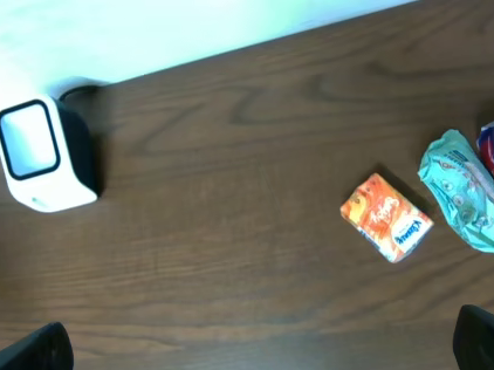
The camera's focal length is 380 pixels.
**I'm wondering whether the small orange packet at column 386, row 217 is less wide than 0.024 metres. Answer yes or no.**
no

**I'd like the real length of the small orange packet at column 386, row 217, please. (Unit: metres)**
Best guess, 0.076 metres.

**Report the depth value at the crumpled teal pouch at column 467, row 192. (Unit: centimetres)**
Around 34.7 centimetres.

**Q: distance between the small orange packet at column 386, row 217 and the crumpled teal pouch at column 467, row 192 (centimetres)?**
About 7.5 centimetres.

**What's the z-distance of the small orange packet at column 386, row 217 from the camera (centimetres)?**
Approximately 36.1 centimetres.

